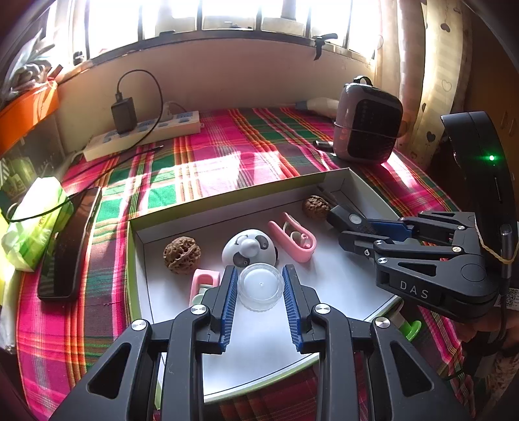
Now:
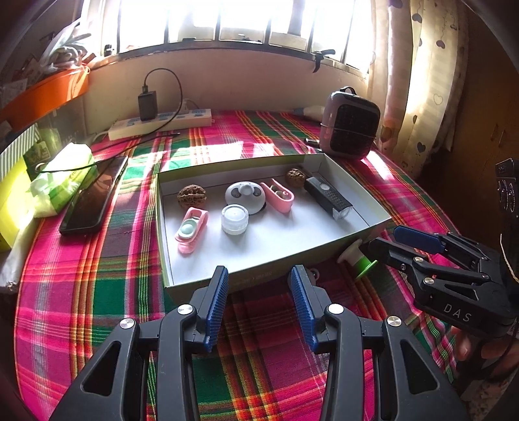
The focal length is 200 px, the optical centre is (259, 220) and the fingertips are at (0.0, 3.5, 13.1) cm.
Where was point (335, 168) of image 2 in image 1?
[363, 187]
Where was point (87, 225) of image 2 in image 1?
[62, 294]
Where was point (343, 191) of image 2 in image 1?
[372, 217]
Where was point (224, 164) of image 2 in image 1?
[220, 197]
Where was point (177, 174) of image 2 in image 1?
[158, 216]
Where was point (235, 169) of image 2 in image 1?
[235, 202]
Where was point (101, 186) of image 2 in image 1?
[73, 233]
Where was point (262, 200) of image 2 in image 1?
[274, 252]
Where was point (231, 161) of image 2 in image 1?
[230, 192]
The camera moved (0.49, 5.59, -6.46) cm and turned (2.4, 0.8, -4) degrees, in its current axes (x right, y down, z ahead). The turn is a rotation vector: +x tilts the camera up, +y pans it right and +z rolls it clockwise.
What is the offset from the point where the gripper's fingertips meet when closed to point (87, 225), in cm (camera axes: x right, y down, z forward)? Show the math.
Match in image 1: (62, 294)
Lens distortion: too large to triangulate
Estimated depth: about 17.0 cm
Right of the camera: about -20.2 cm
Down from the camera: about 0.6 cm
From the fingertips = (right, down, depth) - fingertips = (-20.2, 0.6, 17.0) - (0.0, 3.5, 13.1) = (-20.2, -2.9, 3.9) cm
Between the fingers? no
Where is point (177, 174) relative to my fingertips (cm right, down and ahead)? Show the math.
Match in image 1: (158, 216)
Lens distortion: too large to triangulate
Estimated depth: about 22.1 cm
Right of the camera: about -9.8 cm
Down from the camera: about -5.5 cm
From the fingertips = (right, down, depth) - fingertips = (-9.8, -5.5, 22.1) - (0.0, 3.5, 13.1) = (-9.8, -9.0, 9.0) cm
Between the fingers? no
